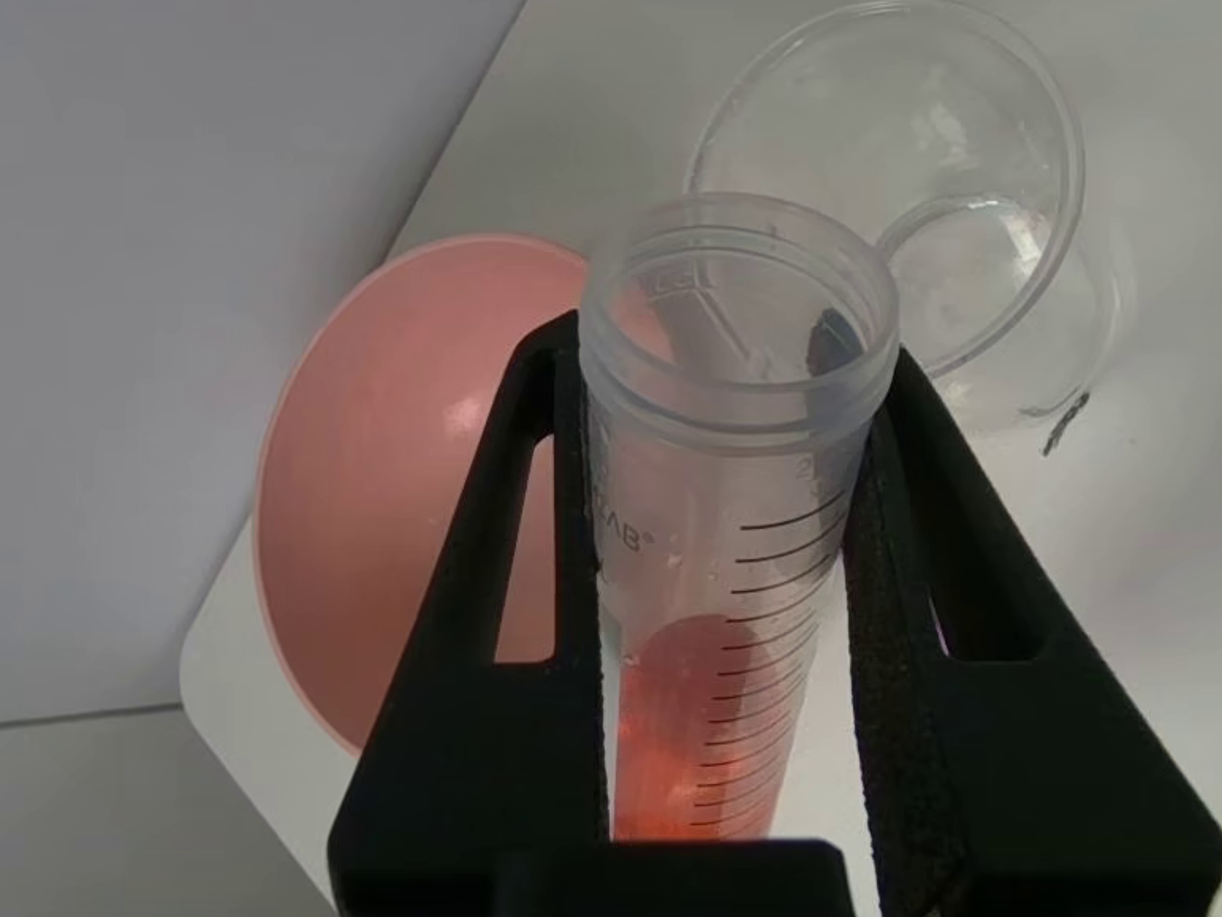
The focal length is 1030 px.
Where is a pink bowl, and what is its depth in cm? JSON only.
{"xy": [388, 393], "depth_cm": 33.1}
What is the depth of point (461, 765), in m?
0.070
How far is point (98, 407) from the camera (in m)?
0.346
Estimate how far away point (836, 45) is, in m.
0.217
